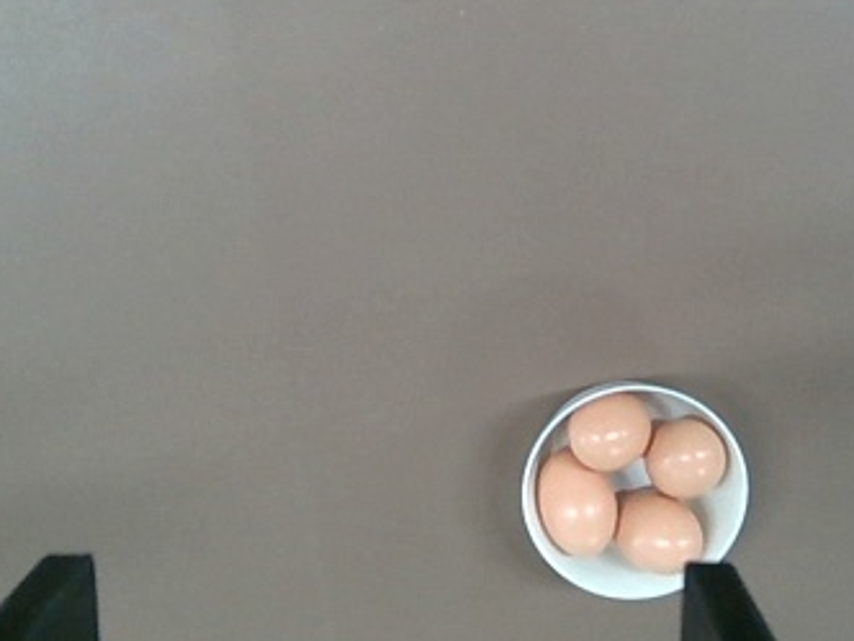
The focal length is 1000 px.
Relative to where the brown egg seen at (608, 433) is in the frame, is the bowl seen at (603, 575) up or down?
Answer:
Down
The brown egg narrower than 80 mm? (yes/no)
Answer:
Yes
